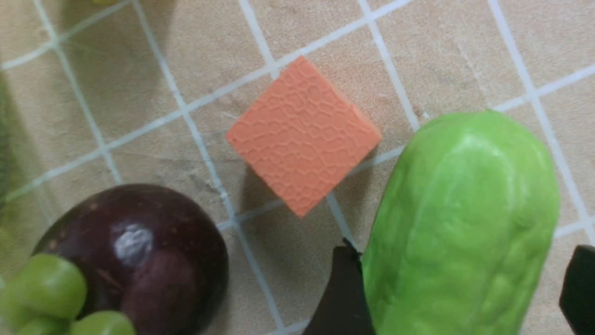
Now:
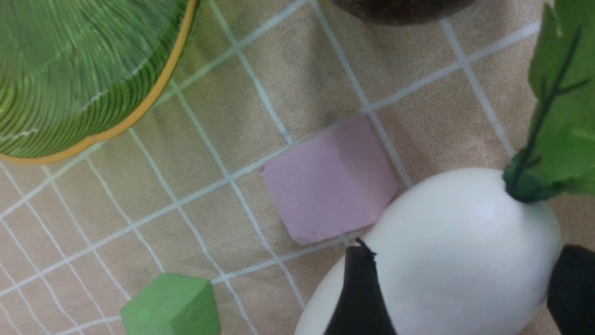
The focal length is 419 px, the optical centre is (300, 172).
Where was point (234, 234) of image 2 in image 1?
out of view
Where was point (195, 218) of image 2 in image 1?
out of view
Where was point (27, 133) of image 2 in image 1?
out of view
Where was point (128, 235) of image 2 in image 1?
out of view
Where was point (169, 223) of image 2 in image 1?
out of view
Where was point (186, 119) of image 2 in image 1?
out of view
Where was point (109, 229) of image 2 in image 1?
out of view
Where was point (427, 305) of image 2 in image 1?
out of view
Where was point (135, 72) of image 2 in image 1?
out of view
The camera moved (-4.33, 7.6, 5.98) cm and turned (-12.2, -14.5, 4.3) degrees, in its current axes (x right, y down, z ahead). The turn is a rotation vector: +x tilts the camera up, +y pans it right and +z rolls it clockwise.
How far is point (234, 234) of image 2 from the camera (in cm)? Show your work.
In image 1: out of view, so can't triangulate
Estimated depth ≈ 22.4 cm
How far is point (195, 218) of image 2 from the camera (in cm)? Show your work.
In image 1: out of view, so can't triangulate
Estimated depth ≈ 23.4 cm
